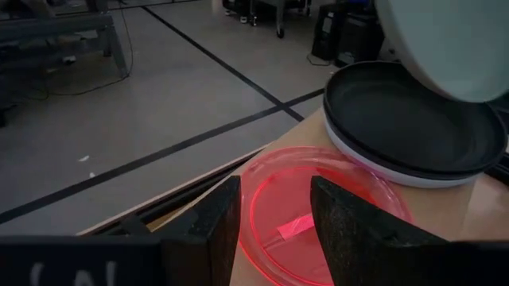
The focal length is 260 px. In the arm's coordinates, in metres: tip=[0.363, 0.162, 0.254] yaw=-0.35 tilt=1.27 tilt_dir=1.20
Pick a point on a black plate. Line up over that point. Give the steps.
Black plate: pixel (409, 119)
Where the gripper would land: below the picture
Offset right in the picture ≈ 0.180 m
Offset up in the picture ≈ 0.188 m
Picture right, in the arm's axes = (cos(yaw), sin(yaw)) = (cos(-0.35), sin(-0.35)) = (0.939, -0.343)
Picture up, in the arm's axes = (-sin(yaw), cos(yaw)) = (0.343, 0.939)
Move = offset right × picture right + offset up × picture up = 0.180 × (0.939, -0.343) + 0.188 × (0.343, 0.939) = (0.234, 0.115) m
Goal = tip + move = (0.363, 0.162) + (0.234, 0.115) = (0.597, 0.277) m
Length of the move = √(0.234² + 0.115²) = 0.261 m
Lined up before moving (within 0.02 m)? 0.261 ≥ 0.02, so no
